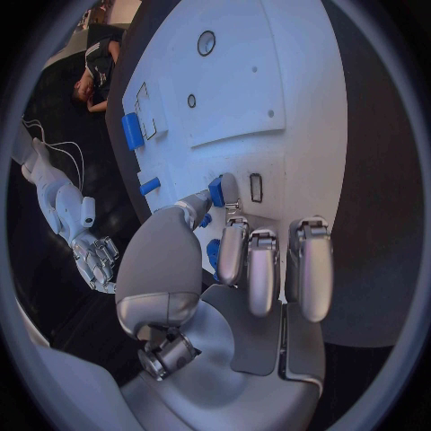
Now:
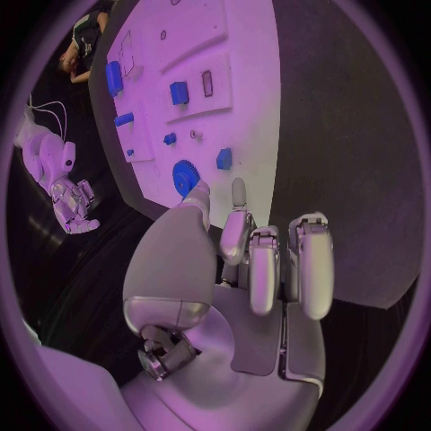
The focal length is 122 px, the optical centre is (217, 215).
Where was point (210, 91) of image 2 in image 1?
[259, 197]
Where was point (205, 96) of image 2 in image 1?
[252, 200]
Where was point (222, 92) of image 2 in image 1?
[273, 202]
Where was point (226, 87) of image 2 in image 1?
[279, 199]
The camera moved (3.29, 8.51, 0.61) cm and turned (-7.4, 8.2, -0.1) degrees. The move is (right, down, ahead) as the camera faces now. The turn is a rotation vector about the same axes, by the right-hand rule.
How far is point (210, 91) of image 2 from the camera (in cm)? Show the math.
Match in image 1: (259, 197)
Lens distortion: small
With the camera's turn undone = (259, 197) rotated by (7.4, -8.2, 0.1) degrees = (241, 182)
Shift in y = 182 - 91 = 91 px
Pixels from centre = 182 - 215 = -33 px
Depth = (focal length * move down - pixels from centre * move ahead) / shift = (122 * 8.51 - (-33) * 0.61) / 91 = (1038.22 - (-20.13)) / 91 = 1058.35 / 91 = 11.6 cm
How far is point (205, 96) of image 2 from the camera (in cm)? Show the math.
Match in image 1: (252, 200)
Lens distortion: small
With the camera's turn undone = (252, 200) rotated by (7.4, -8.2, 0.1) degrees = (234, 184)
Shift in y = 184 - 96 = 88 px
Pixels from centre = 184 - 215 = -31 px
Depth = (focal length * move down - pixels from centre * move ahead) / shift = (122 * 8.51 - (-31) * 0.61) / 88 = (1038.22 - (-18.91)) / 88 = 1057.13 / 88 = 12.0 cm
